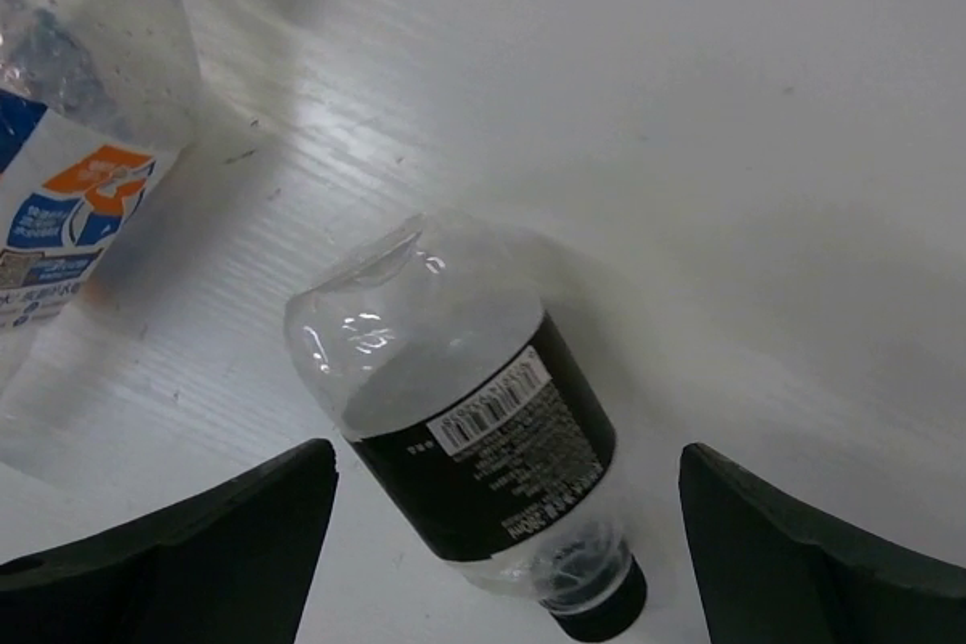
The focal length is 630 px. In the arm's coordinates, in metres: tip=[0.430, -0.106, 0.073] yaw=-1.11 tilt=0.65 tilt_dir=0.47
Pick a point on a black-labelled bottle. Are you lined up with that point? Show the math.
Black-labelled bottle: at (457, 421)
Spot straight below the gripper: (503, 455)
Offset right in the image ≈ -0.010 m
Offset up in the image ≈ 0.011 m
Image right, in the arm's axes = (cos(yaw), sin(yaw)) = (cos(-1.11), sin(-1.11)) = (0.445, -0.896)
Image up, in the arm's axes = (-sin(yaw), cos(yaw)) = (0.896, 0.445)
Move = offset right * image right + offset up * image up = -0.010 * (0.445, -0.896) + 0.011 * (0.896, 0.445) = (0.005, 0.014) m
Goal = tip + move = (0.430, -0.106) + (0.005, 0.014) = (0.435, -0.092) m
Distance to move = sqrt(0.005^2 + 0.014^2) = 0.015 m
Lined up (within 0.02 m)? 0.015 < 0.02, so yes
